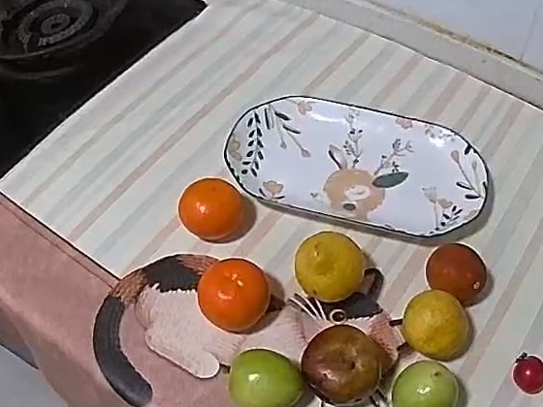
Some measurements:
Question: Would nudging the camera leftward bring the empty oval patterned plate at column 357, row 180 closer to the middle of the view?
Answer: No.

Question: To slide the brown pear at column 342, row 364 toward the dark orange fruit at column 456, row 272, which way should I push it, right or left, from the camera's view?
Answer: Right.

Question: If a finger tracing straight across the picture must touch the brown pear at column 342, row 364 before the dark orange fruit at column 456, row 272, does it start from the left or right?
Answer: Left.

